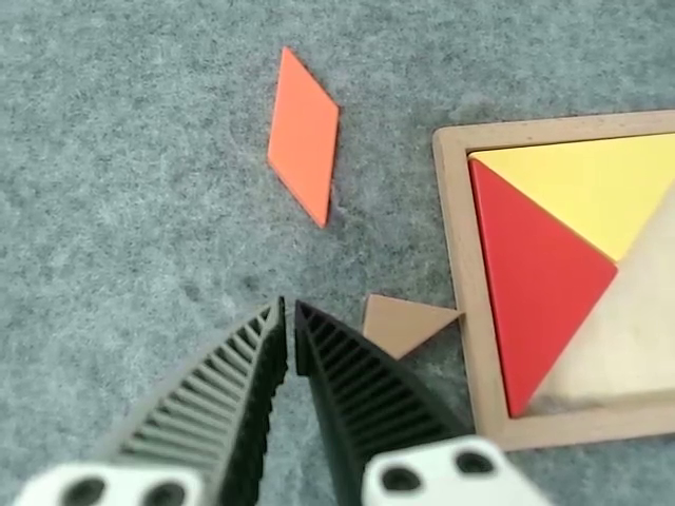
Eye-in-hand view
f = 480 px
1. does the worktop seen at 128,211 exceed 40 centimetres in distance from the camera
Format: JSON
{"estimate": false}
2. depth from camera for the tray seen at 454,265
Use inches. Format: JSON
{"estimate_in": 7.0}
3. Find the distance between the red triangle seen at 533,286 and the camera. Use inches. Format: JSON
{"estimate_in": 6.9}
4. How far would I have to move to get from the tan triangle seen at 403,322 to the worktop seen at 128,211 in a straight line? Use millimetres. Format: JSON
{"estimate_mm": 109}
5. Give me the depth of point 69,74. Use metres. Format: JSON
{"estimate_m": 0.187}
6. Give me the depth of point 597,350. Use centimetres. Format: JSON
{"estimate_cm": 17.3}
